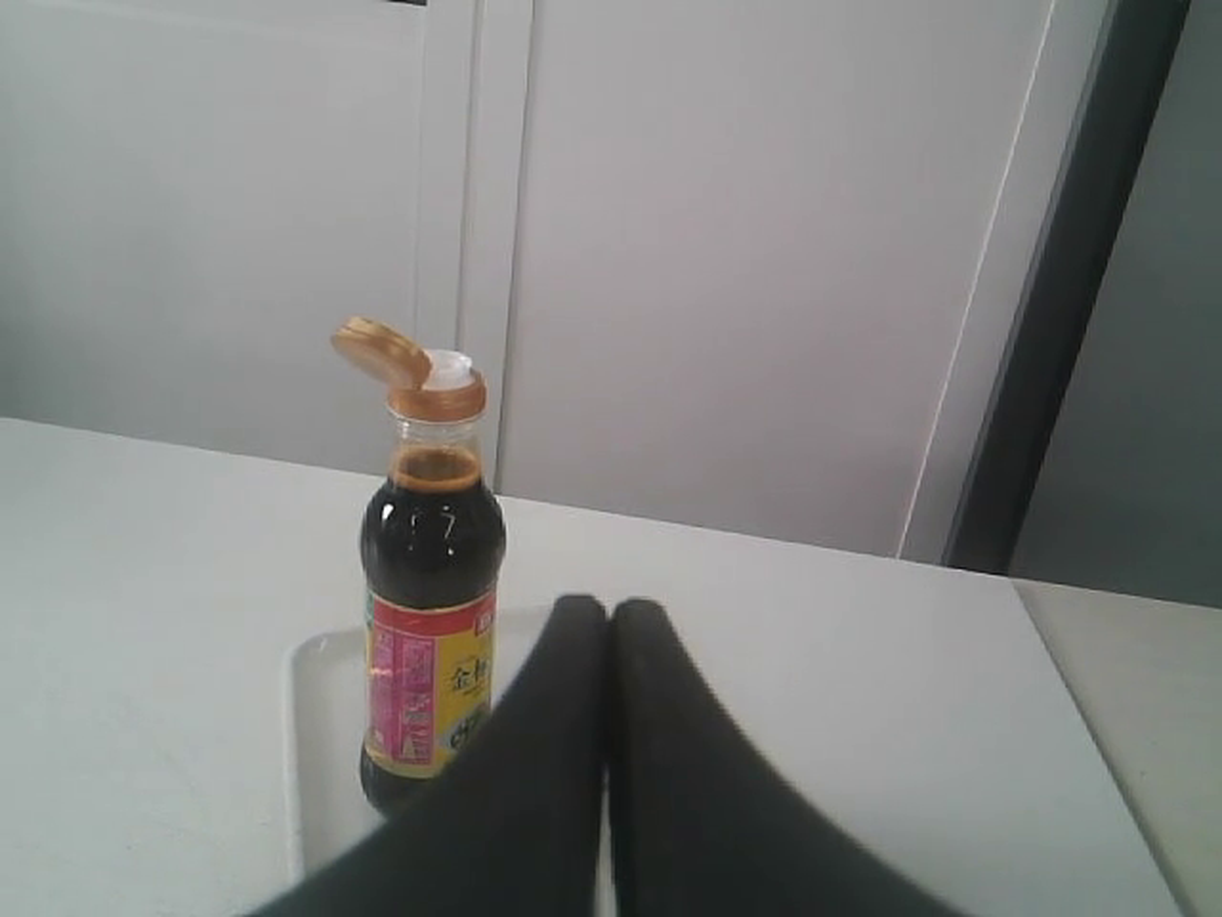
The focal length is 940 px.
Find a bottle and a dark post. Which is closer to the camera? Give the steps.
Bottle: at (434, 633), depth ≈ 41.0 cm
Dark post: at (1060, 287), depth ≈ 101.5 cm
Comparison: 41.0 < 101.5
Answer: bottle
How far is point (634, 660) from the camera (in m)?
0.097
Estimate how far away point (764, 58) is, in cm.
100.9
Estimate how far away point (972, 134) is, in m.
1.012
